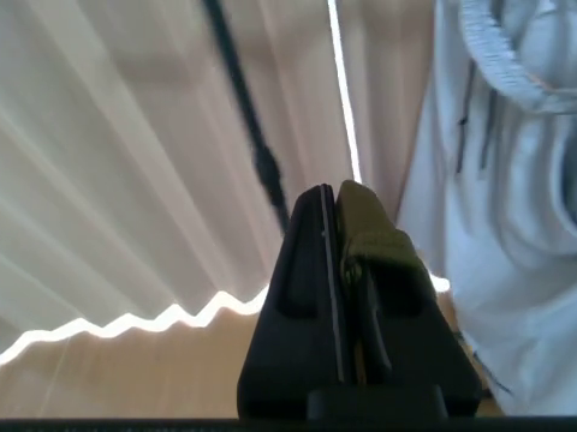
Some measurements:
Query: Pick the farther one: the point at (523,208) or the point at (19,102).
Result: the point at (19,102)
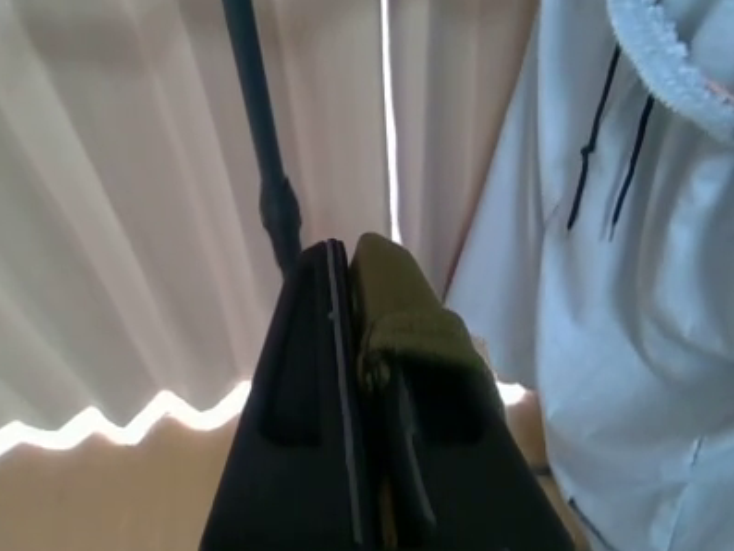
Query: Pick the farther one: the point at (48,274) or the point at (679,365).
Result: the point at (48,274)
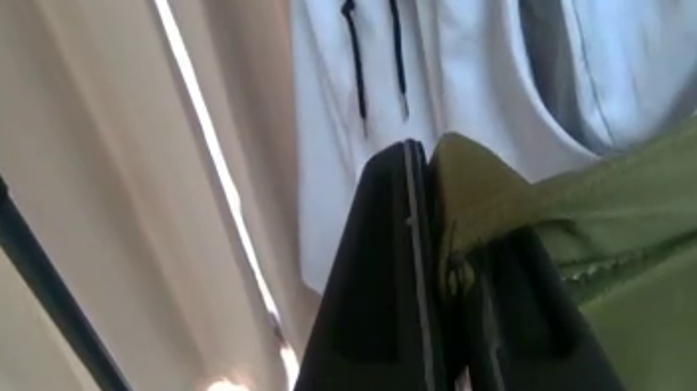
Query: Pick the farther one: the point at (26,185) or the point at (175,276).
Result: the point at (175,276)
